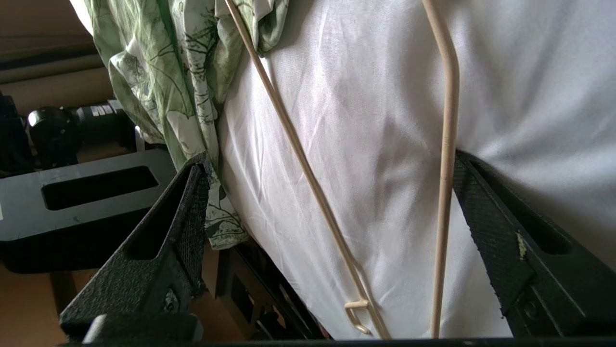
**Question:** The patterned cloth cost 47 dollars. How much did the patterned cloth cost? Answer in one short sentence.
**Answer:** The patterned cloth cost 47 dollars.

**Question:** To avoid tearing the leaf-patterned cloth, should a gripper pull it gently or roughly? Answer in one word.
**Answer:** Gently

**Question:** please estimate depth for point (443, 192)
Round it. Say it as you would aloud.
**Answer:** Eleven centimetres

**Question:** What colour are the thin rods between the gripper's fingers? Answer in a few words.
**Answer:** Beige or light tan

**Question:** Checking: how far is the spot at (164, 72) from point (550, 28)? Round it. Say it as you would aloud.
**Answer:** Twenty-seven centimetres

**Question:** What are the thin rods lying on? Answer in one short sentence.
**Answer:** The thin rods are lying on a white, wrinkled fabric.

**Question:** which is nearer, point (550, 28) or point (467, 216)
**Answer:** Point (550, 28)

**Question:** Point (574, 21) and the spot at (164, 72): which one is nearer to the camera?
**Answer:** Point (574, 21)

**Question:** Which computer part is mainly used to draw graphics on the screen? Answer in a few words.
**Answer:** The graphics card (GPU)

